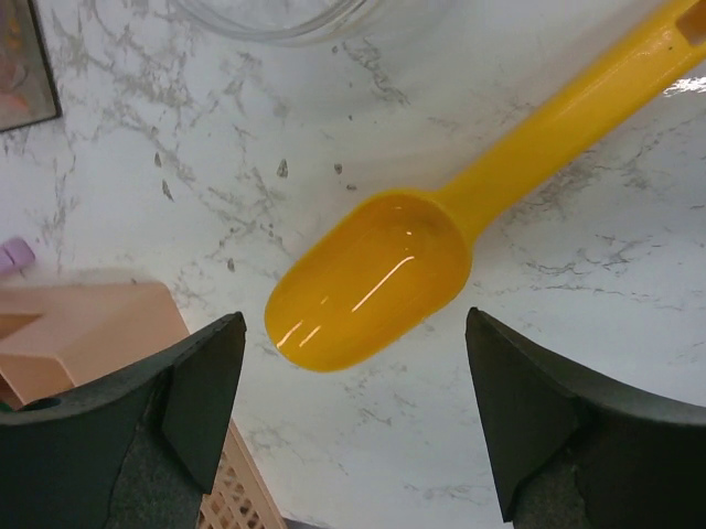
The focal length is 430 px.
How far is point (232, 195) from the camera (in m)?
0.261
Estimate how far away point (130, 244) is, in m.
0.319
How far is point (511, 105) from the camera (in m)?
0.182
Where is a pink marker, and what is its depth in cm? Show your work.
Location: (15, 252)
Edges: (5, 242), (19, 269)
Size in pixels = sqrt((19 - 5)^2 + (269 - 242)^2) = 30 px
Physical size ≈ 2.5 cm
Distance = focal length * physical size / size in pixels = 430 * 2.5 / 30 = 35.8 cm
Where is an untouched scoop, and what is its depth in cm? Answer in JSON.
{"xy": [393, 263], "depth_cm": 21.2}
